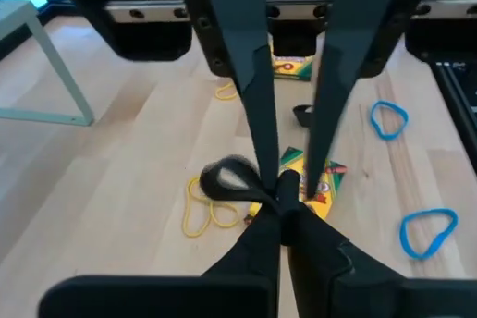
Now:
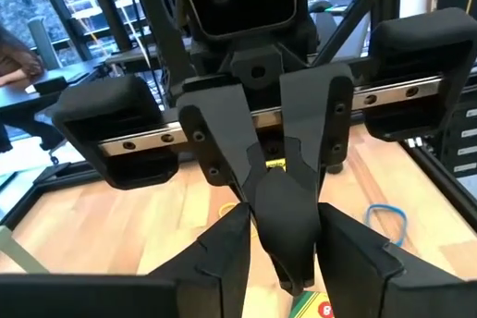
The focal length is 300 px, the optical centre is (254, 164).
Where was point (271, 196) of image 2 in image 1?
moved
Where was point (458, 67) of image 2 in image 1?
moved
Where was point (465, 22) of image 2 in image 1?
moved
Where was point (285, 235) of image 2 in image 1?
moved
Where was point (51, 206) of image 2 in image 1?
[65, 30]
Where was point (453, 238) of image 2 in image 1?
[443, 145]
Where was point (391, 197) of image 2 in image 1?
[400, 100]
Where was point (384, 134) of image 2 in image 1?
moved
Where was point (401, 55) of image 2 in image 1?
moved
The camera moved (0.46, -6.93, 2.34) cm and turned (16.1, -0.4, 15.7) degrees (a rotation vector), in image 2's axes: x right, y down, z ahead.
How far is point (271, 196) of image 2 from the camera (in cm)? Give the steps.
Same point in image 1: it moved, so can't triangulate
Depth ≈ 10.0 cm
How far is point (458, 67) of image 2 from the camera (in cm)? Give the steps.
Same point in image 1: it moved, so can't triangulate
Depth ≈ 13.1 cm
